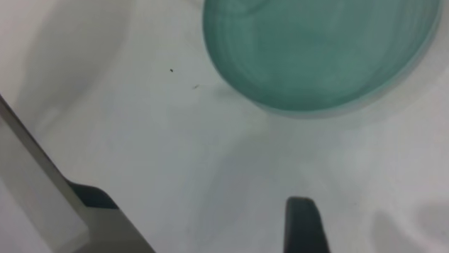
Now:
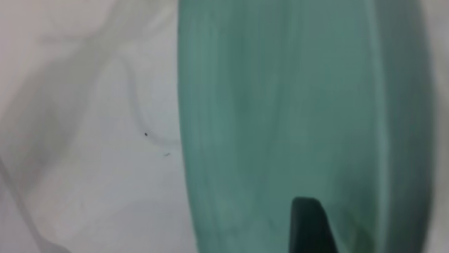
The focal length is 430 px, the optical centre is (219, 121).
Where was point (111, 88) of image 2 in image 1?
[131, 30]
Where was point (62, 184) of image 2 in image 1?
[88, 126]
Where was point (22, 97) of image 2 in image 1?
[33, 48]
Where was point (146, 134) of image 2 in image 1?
[173, 70]
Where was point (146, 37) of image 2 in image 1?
out of view
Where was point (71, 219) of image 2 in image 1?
[102, 157]
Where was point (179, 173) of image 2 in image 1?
[212, 102]
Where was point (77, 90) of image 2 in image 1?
[95, 36]
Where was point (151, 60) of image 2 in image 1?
[172, 0]
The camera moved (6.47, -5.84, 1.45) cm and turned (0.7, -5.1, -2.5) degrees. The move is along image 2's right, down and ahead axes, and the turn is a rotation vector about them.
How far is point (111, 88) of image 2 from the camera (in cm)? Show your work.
In image 1: (131, 30)
Lens distortion: small
Corrected for the turn = (131, 30) rotated by (-0.7, 5.1, 2.5) degrees = (174, 34)
Shift in x = 174 - 111 = 63 px
Pixels from centre = 174 - 219 = -45 px
Depth = (focal length * move right - pixels from centre * move ahead) / shift = (430 * 6.47 - (-45) * 1.45) / 63 = (2782.1 - (-65.25)) / 63 = 2847.35 / 63 = 45.2 cm
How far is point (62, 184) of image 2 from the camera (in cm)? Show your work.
In image 1: (88, 126)
Lens distortion: small
Corrected for the turn = (88, 126) rotated by (-0.7, 5.1, 2.5) degrees = (129, 126)
Shift in x = 129 - 62 = 67 px
Pixels from centre = 129 - 219 = -90 px
Depth = (focal length * move right - pixels from centre * move ahead) / shift = (430 * 6.47 - (-90) * 1.45) / 67 = (2782.1 - (-130.5)) / 67 = 2912.6 / 67 = 43.5 cm
